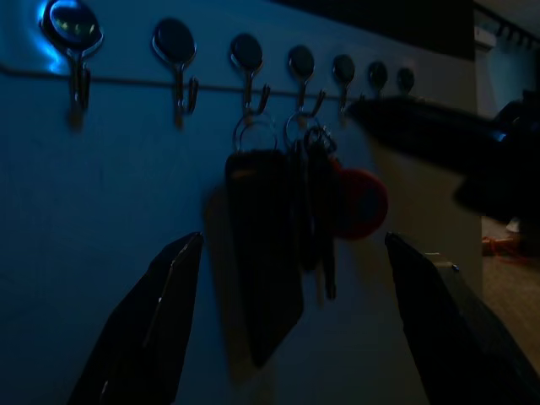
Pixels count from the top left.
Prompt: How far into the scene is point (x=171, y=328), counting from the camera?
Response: 8.0 centimetres

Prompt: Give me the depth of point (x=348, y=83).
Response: 24.1 centimetres

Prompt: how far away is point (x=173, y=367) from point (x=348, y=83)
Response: 21.8 centimetres

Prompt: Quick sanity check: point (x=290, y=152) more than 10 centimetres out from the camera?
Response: yes

